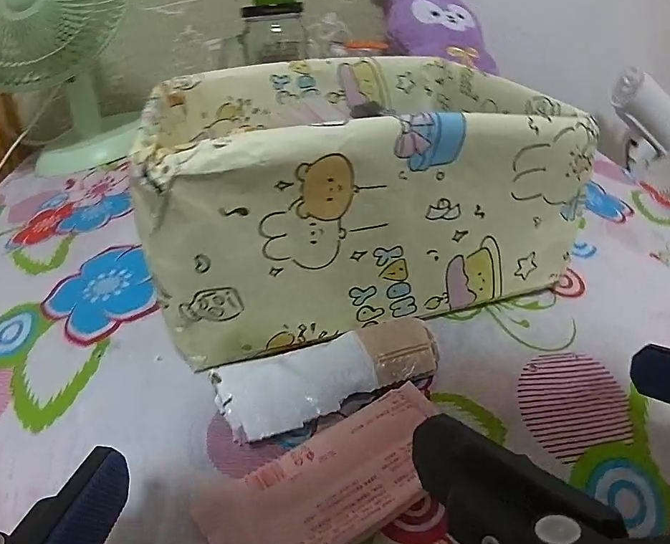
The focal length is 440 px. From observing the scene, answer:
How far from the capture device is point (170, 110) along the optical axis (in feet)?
0.739

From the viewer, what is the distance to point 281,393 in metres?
0.151

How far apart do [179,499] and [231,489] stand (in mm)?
22

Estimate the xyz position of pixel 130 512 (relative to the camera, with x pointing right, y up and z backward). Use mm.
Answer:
(-72, -83, -125)

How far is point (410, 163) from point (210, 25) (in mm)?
529

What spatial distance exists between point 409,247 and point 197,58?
0.529m

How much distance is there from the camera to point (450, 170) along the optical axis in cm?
15.6

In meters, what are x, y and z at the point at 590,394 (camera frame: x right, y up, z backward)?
(0.113, -0.050, -0.164)

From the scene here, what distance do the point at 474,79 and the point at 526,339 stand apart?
0.160 meters

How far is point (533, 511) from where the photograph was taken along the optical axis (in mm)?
60

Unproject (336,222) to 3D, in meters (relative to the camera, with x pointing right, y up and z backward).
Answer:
(0.001, 0.017, -0.152)

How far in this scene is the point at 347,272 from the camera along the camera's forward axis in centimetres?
16.7

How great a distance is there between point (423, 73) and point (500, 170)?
0.155 m

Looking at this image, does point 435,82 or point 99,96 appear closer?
point 435,82

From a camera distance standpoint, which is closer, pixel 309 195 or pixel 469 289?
pixel 309 195

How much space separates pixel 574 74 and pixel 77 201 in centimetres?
83.3

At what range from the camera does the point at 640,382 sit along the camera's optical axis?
0.131m

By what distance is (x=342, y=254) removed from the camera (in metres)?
0.162

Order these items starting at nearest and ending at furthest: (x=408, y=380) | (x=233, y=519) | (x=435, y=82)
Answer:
(x=233, y=519) < (x=408, y=380) < (x=435, y=82)

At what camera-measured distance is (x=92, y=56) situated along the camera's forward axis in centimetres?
35.5

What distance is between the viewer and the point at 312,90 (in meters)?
0.266

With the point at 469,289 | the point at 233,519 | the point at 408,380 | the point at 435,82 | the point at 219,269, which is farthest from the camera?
the point at 435,82

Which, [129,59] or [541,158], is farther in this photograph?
[129,59]
